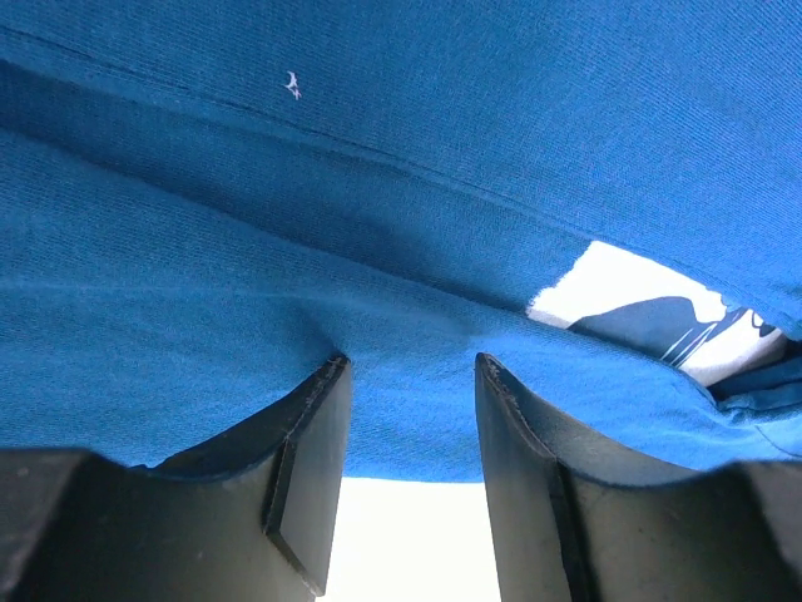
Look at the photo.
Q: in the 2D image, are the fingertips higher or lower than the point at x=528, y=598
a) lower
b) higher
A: b
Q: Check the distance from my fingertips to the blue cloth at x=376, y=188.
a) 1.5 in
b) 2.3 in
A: b
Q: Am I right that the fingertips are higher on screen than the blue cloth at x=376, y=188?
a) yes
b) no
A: b
